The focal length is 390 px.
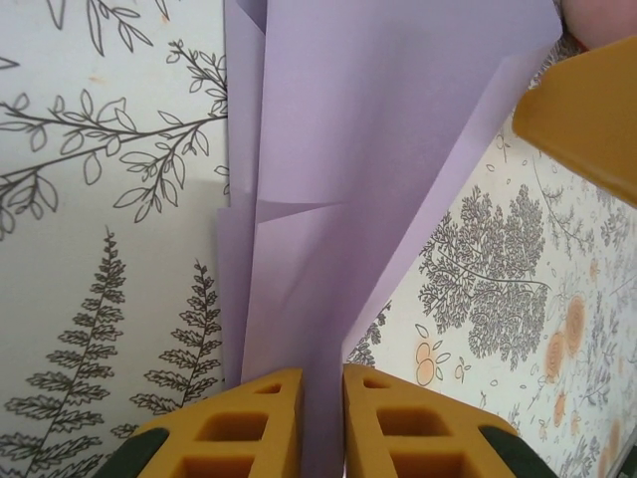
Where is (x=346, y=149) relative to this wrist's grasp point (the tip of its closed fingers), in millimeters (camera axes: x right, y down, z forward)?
(6, -56, 1)

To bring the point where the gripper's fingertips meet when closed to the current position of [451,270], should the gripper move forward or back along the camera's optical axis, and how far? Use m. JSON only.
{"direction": "forward", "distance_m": 0.055}

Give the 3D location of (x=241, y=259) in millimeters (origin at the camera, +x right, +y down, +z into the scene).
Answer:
(-16, 4, 85)

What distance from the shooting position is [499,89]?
9.6 cm

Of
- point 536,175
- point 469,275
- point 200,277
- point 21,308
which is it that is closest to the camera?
point 21,308

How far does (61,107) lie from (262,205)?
1.60 inches

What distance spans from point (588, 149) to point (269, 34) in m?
0.071

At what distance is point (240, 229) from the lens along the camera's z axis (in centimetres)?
8.5

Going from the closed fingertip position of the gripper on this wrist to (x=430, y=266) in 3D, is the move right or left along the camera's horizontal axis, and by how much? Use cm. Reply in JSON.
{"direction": "right", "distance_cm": 3.9}

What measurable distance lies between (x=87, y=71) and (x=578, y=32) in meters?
0.249

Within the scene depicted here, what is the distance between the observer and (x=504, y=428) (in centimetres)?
6.2

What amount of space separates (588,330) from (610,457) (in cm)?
15.1

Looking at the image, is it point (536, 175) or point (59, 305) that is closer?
point (59, 305)

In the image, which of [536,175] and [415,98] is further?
[536,175]

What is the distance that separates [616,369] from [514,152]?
0.940ft

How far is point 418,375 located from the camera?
0.446 ft

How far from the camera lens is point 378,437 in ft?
0.198

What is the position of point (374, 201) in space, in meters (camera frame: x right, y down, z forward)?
(0.015, -0.009, 0.095)

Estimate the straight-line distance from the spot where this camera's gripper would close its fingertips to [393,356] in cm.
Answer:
4.1

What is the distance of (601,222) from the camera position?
296mm

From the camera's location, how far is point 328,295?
9.3 centimetres

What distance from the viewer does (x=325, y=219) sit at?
9.3 centimetres

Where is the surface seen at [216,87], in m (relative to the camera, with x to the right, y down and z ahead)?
(-0.021, -0.032, 0.082)

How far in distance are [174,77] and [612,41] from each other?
0.229 meters

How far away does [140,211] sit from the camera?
0.073 meters

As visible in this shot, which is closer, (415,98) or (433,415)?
(433,415)

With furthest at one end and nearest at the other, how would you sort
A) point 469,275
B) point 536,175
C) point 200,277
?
point 536,175 > point 469,275 > point 200,277
